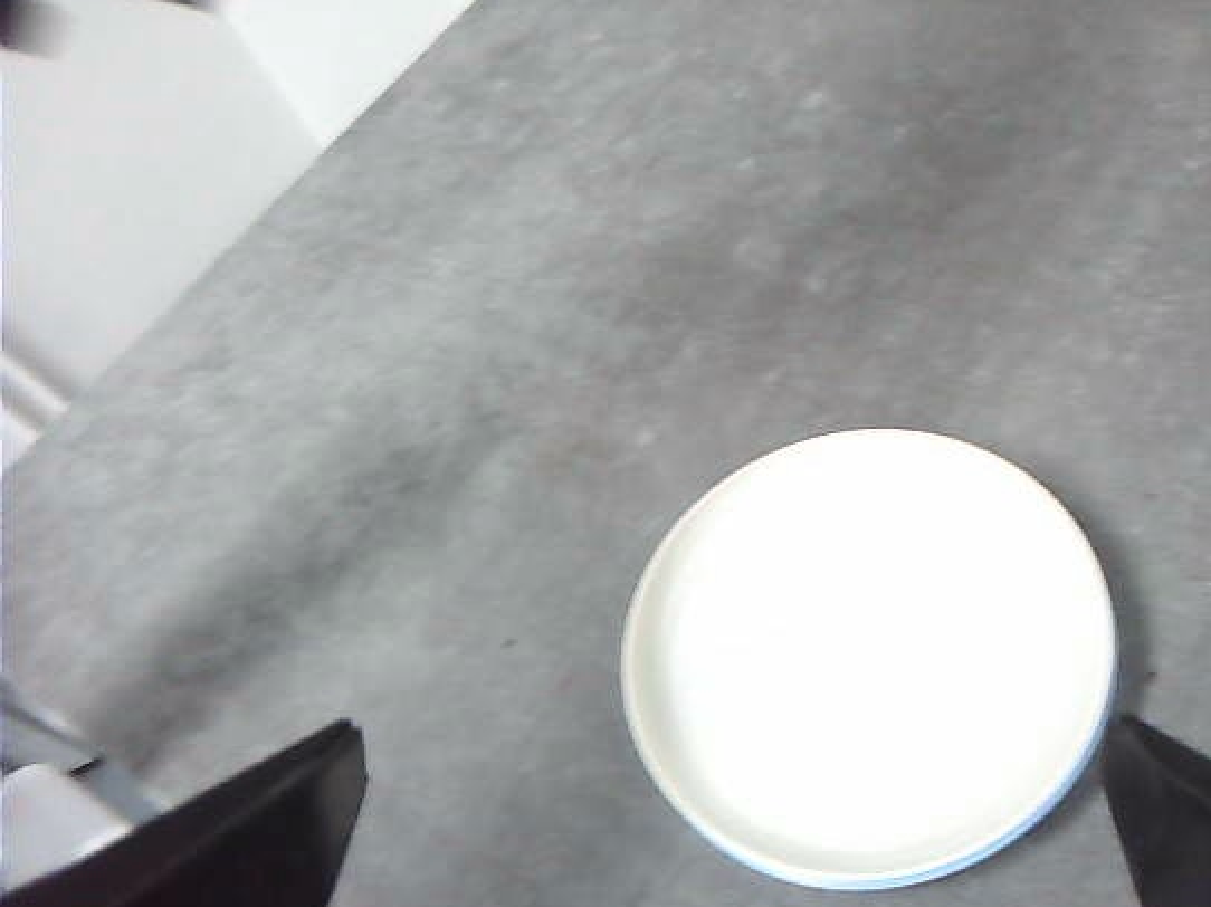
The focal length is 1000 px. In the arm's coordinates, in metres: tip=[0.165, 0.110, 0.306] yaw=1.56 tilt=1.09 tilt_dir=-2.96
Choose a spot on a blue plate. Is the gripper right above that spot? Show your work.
Blue plate: pixel (861, 879)
Going straight down, the gripper lands: below the picture
Error right in the picture ≈ -0.045 m
Error up in the picture ≈ 0.076 m
Picture right, in the arm's axes = (cos(yaw), sin(yaw)) = (cos(1.56), sin(1.56)) = (0.011, 1.000)
Picture up, in the arm's axes = (-sin(yaw), cos(yaw)) = (-1.000, 0.011)
Move = error right * picture right + error up * picture up = -0.045 * (0.011, 1.000) + 0.076 * (-1.000, 0.011) = (-0.076, -0.044) m
Target = tip + move = (0.165, 0.110) + (-0.076, -0.044) = (0.089, 0.066) m
Distance to move = sqrt((-0.076)^2 + (-0.044)^2) = 0.088 m
Lined up (within 0.02 m)? 0.088 >= 0.02, so no
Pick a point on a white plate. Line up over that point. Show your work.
White plate: pixel (870, 648)
Going straight down, the gripper lands: below the picture
Error right in the picture ≈ -0.034 m
Error up in the picture ≈ 0.177 m
Picture right, in the arm's axes = (cos(yaw), sin(yaw)) = (cos(1.56), sin(1.56)) = (0.011, 1.000)
Picture up, in the arm's axes = (-sin(yaw), cos(yaw)) = (-1.000, 0.011)
Move = error right * picture right + error up * picture up = -0.034 * (0.011, 1.000) + 0.177 * (-1.000, 0.011) = (-0.177, -0.032) m
Target = tip + move = (0.165, 0.110) + (-0.177, -0.032) = (-0.012, 0.078) m
Distance to move = sqrt((-0.177)^2 + (-0.032)^2) = 0.180 m
Lined up before the move (within 0.02 m)? 0.180 >= 0.02, so no
